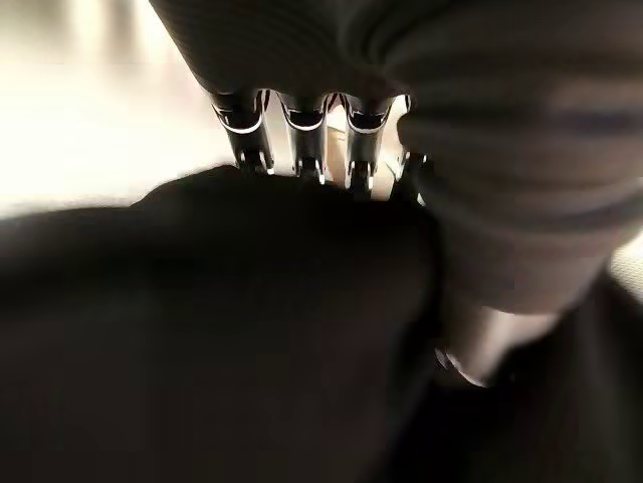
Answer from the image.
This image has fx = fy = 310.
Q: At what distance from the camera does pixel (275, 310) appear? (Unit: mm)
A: Approx. 62 mm
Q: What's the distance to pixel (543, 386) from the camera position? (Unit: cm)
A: Approx. 6.6 cm
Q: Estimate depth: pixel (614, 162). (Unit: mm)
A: Approx. 47 mm
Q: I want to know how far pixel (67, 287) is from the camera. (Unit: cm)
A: Approx. 5.7 cm
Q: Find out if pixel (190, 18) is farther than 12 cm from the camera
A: No
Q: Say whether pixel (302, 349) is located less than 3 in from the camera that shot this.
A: Yes
